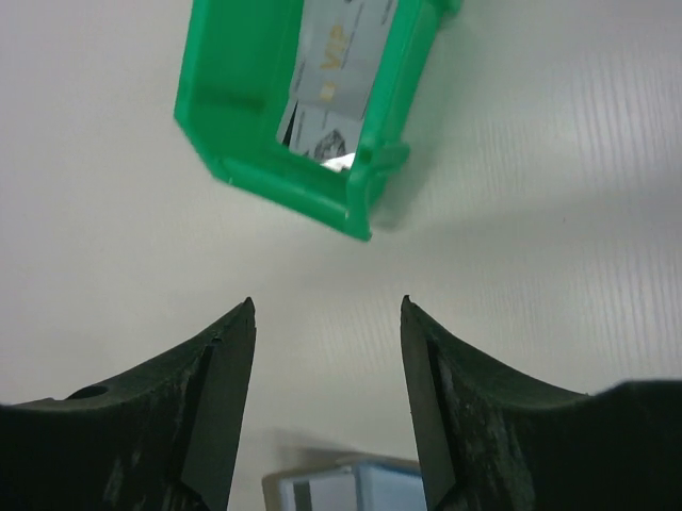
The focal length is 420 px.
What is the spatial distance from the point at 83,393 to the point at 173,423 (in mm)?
17

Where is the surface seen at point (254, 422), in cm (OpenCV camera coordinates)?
(-7.9, 14.5, 36.8)

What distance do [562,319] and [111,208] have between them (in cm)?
37.2

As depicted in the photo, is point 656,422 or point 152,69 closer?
point 656,422

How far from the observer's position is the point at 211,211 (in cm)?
33.3

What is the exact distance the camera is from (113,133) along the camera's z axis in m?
0.35

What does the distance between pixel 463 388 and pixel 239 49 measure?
23.8cm

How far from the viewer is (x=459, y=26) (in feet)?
0.79

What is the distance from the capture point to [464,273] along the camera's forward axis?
0.27 m

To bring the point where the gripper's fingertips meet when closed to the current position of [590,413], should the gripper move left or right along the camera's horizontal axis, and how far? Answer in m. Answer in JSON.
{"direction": "right", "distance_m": 0.030}

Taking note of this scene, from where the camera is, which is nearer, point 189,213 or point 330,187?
point 330,187

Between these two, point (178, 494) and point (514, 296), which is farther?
point (514, 296)

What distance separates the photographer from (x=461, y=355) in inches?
3.72

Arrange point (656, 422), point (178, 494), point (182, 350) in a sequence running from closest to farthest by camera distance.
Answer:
point (656, 422), point (178, 494), point (182, 350)

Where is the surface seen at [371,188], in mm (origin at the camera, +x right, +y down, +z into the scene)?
(15, -38, 228)

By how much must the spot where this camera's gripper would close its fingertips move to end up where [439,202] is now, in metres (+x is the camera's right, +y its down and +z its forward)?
(0.067, -0.055, 0.118)

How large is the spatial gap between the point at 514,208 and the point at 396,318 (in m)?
0.11

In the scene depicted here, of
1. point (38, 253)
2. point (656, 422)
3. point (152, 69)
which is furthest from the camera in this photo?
point (38, 253)

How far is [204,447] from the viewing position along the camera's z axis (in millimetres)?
93

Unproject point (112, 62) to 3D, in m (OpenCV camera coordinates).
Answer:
(-0.189, -0.159, 0.337)

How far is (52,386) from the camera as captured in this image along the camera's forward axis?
46.8 centimetres

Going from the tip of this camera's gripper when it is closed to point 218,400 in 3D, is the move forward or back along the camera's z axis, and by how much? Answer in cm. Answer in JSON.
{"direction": "back", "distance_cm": 4.5}

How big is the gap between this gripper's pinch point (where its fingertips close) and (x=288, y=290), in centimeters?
17.9

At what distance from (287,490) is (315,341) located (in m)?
0.12

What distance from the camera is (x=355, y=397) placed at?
32.3 cm

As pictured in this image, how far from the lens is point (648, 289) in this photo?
0.772 ft

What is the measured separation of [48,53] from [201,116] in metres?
0.23
